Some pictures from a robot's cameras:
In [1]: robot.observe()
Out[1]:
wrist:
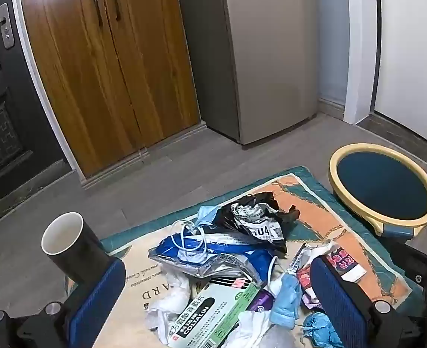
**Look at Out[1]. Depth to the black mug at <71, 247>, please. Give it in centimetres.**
About 25.1 centimetres

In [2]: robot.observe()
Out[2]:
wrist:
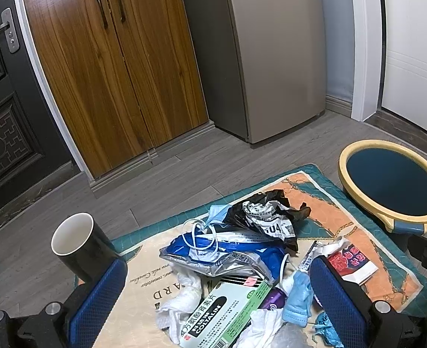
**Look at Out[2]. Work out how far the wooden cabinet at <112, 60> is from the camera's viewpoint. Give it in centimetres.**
About 72.7 centimetres

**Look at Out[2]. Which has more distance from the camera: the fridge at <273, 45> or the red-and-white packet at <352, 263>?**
The fridge

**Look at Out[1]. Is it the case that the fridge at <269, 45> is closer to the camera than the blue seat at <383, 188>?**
No

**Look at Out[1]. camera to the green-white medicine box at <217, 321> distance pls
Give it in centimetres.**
About 21.5 centimetres

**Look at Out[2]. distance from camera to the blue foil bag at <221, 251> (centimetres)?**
About 28.8 centimetres

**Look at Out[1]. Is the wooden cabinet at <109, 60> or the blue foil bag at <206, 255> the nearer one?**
The blue foil bag

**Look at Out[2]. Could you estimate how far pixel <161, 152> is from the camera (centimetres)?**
About 102.6 centimetres

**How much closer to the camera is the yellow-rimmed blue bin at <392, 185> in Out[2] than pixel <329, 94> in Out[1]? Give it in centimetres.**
69.4 centimetres

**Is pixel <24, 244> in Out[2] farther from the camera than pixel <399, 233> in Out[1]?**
Yes

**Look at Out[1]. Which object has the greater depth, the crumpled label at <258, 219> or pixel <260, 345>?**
The crumpled label at <258, 219>

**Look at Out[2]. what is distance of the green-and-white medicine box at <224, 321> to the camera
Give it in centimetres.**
About 21.5 centimetres

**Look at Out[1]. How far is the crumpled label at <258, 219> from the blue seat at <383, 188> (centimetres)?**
About 42.6 centimetres

